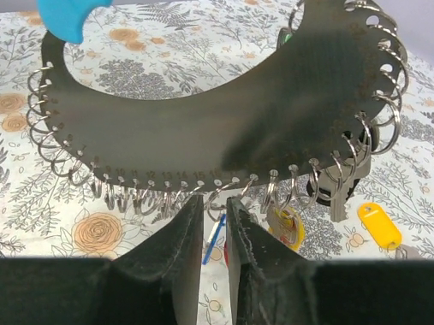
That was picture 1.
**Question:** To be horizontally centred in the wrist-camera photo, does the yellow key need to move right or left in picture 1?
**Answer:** Left.

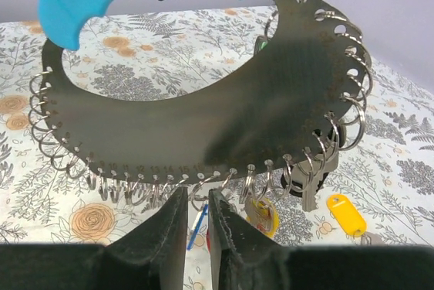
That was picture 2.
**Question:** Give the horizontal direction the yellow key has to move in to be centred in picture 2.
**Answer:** Left.

